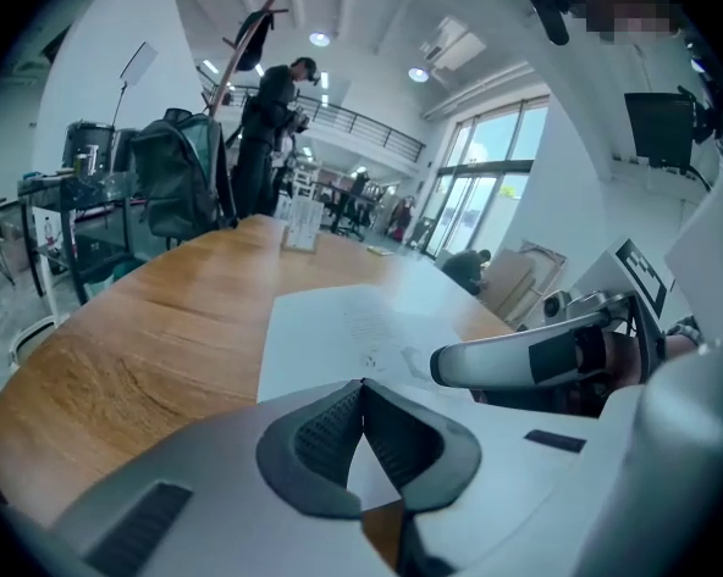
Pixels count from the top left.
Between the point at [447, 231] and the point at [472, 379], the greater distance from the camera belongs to the point at [447, 231].
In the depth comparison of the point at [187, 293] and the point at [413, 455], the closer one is the point at [413, 455].
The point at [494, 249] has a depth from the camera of 289cm.
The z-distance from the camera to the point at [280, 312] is 25cm.
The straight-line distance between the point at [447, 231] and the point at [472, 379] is 475cm.
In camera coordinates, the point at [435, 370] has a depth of 10cm.
